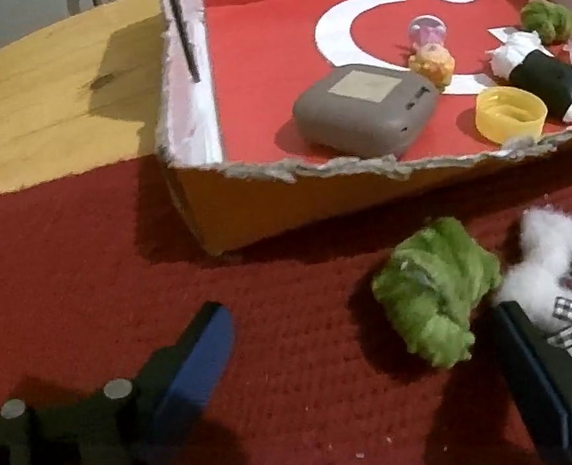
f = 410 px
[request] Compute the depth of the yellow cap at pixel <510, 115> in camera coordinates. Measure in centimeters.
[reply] 14.4 cm
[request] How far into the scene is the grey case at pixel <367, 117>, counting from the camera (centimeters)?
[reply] 12.9 cm
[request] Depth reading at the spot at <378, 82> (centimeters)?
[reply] 13.9 cm
